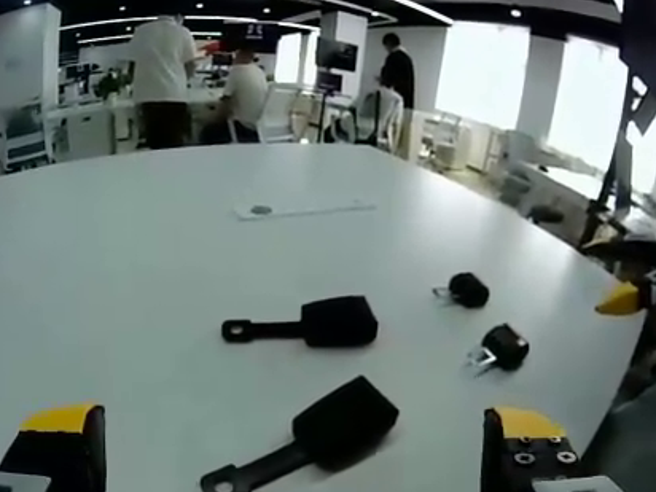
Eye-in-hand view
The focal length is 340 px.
depth of point (464,367) Answer: ~13.2 inches
Work out how far point (381,179) is from the camera's viewpoint. Answer: ~36.3 inches
How much extra depth does point (249,91) have over point (236,260)? Answer: ~85.1 inches
Which sits in front relative to the camera, point (473,11) or point (255,378)? Answer: point (255,378)
I want to know how far point (86,217) is from the camera. Answer: ~20.3 inches
